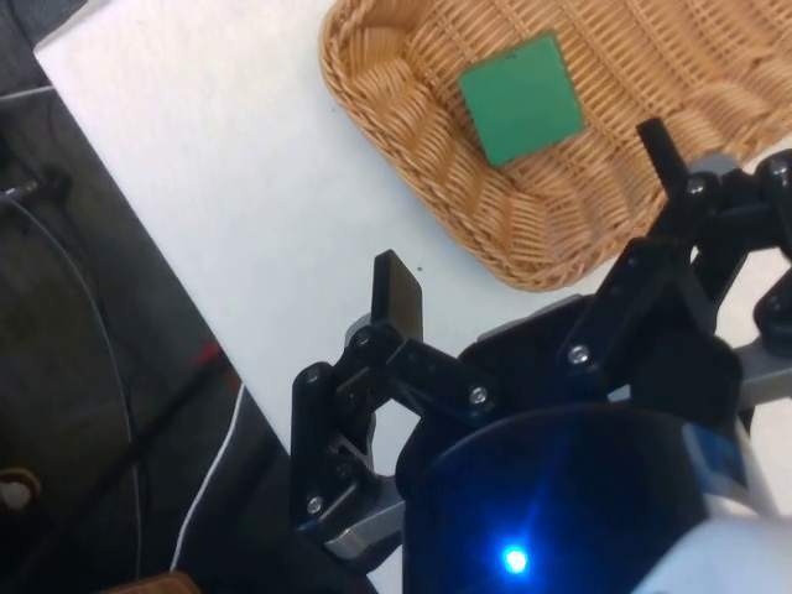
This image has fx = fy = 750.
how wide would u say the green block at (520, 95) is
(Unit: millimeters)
Approx. 51 millimeters

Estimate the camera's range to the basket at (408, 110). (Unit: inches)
Approx. 16.6 inches

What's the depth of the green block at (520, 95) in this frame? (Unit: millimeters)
Approx. 376 millimeters

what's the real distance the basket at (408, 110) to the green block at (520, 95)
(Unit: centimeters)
Approx. 7.2 centimeters

